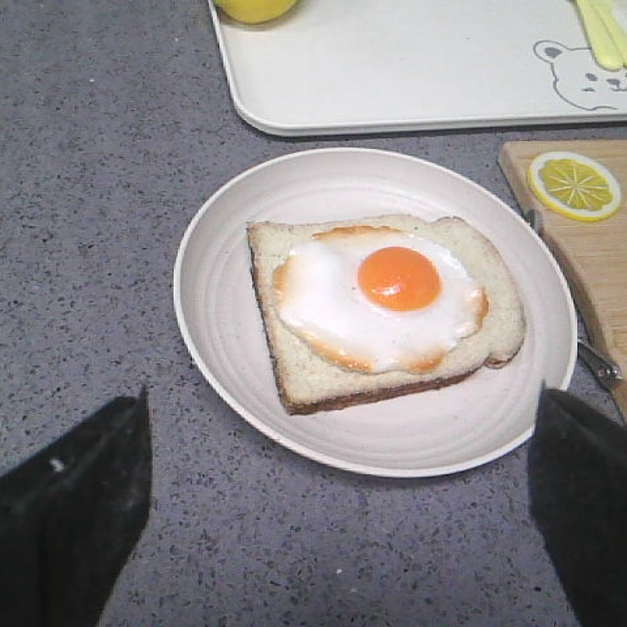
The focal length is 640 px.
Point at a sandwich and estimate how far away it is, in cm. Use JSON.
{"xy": [383, 307], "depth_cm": 30.6}
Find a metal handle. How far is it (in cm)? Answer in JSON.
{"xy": [598, 367], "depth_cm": 32.7}
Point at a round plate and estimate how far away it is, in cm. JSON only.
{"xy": [226, 235], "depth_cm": 33.8}
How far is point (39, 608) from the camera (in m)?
0.074
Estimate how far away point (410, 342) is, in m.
0.300
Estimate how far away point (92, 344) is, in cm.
29.9
